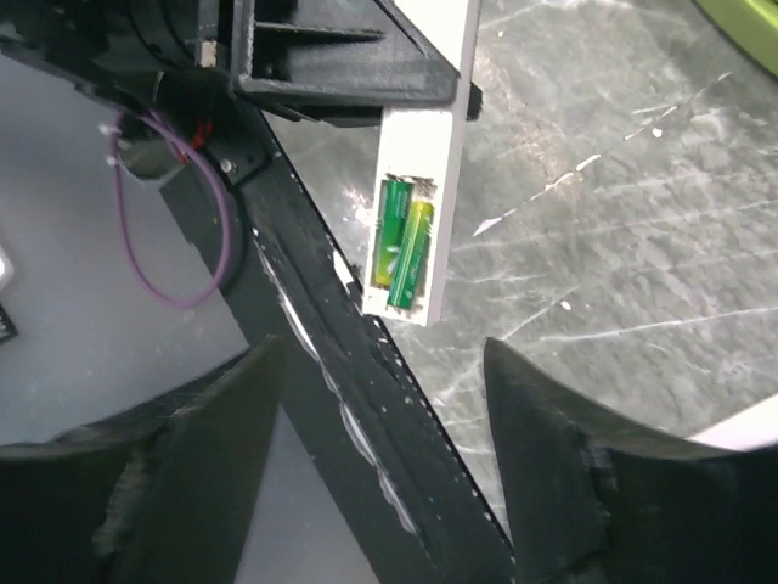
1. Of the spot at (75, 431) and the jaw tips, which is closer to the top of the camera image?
the jaw tips
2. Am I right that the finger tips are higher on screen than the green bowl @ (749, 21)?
no
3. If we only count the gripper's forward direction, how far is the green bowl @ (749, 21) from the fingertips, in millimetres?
225 millimetres
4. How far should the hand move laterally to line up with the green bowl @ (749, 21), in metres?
0.214 metres to the right
